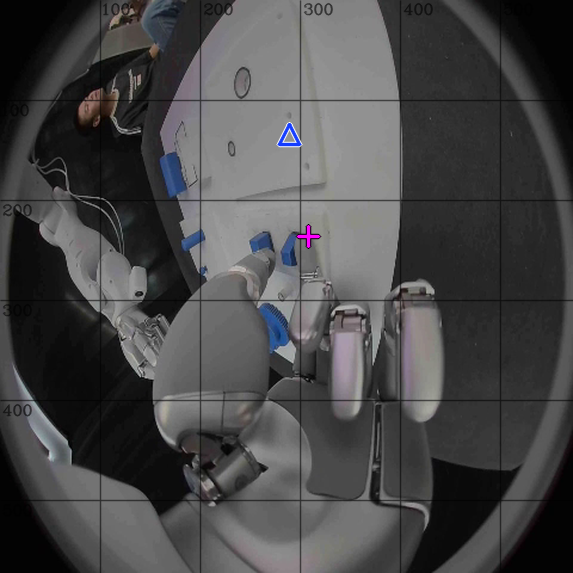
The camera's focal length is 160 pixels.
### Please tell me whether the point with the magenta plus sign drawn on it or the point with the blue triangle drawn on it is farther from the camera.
point with the magenta plus sign drawn on it

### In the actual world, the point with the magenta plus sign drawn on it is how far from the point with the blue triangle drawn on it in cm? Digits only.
6.2

